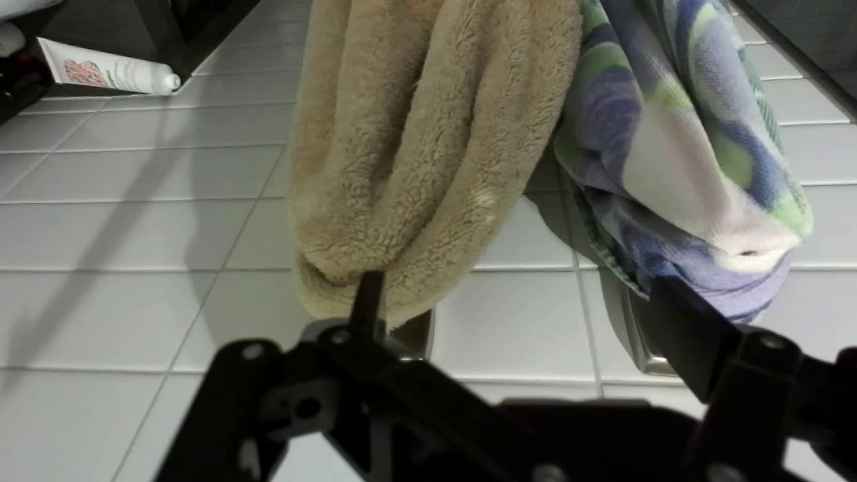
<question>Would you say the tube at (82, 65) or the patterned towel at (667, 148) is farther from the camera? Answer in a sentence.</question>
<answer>I'd go with the tube.</answer>
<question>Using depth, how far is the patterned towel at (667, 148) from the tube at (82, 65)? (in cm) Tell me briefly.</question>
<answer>53.6 cm</answer>
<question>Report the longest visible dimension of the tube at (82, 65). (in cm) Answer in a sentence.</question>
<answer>It comes to about 13.7 cm.</answer>
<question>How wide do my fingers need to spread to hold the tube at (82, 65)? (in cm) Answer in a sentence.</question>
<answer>That'd be about 3.5 cm.</answer>
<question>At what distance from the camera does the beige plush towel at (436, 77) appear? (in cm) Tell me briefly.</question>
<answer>23.0 cm or so.</answer>
